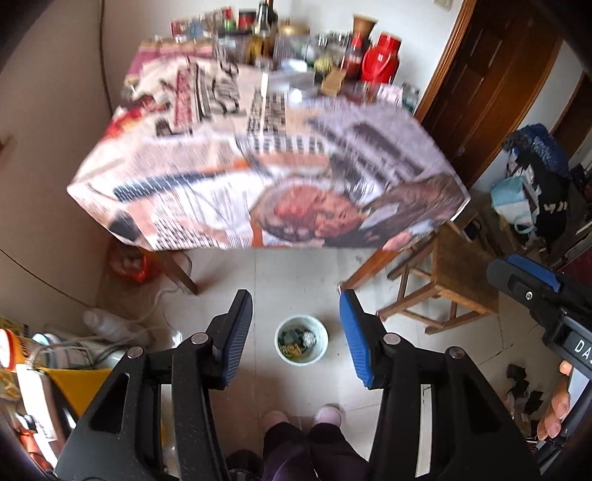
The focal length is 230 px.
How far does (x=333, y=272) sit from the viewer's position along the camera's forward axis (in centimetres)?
100.6

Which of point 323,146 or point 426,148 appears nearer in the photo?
point 323,146

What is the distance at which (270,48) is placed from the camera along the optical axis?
0.498 meters

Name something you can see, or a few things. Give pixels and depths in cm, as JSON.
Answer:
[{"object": "table", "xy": [259, 178], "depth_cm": 30.1}, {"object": "small white trash bin", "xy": [302, 345], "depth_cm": 79.6}, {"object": "red thermos", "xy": [381, 61], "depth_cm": 45.2}, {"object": "wooden stool", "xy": [463, 274], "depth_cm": 59.2}]

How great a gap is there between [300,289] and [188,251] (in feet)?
1.717

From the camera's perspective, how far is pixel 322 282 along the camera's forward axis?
97.5 centimetres

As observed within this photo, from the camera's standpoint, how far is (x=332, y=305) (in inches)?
36.57

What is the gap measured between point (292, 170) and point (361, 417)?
956 mm

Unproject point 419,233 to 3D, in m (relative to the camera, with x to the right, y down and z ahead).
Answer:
(0.269, -0.013, 0.444)

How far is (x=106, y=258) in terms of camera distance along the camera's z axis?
2.518 ft

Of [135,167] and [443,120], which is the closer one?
[135,167]

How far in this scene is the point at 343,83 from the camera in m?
0.517

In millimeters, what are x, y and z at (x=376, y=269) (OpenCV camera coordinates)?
(257, 96, 688)

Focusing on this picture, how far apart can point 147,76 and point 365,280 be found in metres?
0.935

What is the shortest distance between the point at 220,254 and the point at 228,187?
2.341 feet

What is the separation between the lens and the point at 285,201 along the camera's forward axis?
33.7 cm

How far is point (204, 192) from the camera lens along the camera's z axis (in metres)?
0.304

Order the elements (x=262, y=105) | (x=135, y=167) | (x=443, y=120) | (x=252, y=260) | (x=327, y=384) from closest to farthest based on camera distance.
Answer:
(x=135, y=167) → (x=262, y=105) → (x=327, y=384) → (x=252, y=260) → (x=443, y=120)
